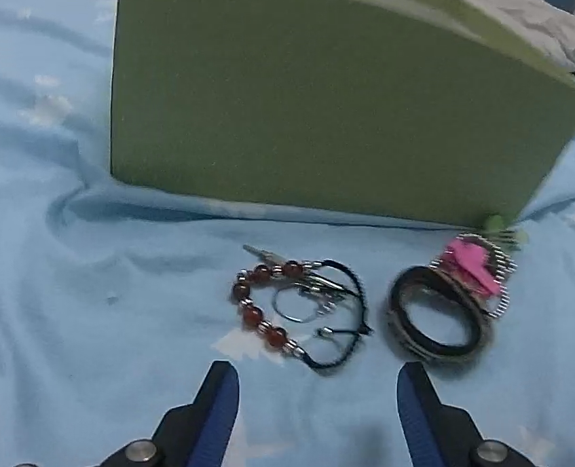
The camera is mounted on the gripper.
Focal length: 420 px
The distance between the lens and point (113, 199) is 7.0 inches.
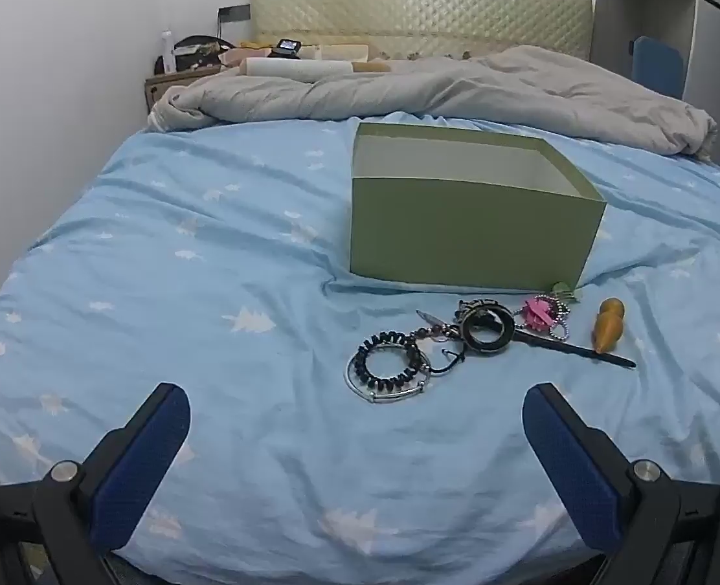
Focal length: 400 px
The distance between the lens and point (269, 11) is 60.5 inches.
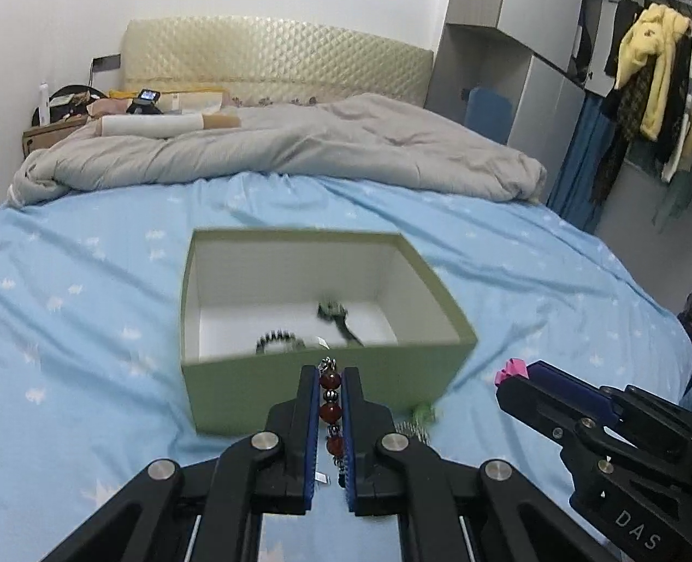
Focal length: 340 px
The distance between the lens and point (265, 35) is 53.5 inches.
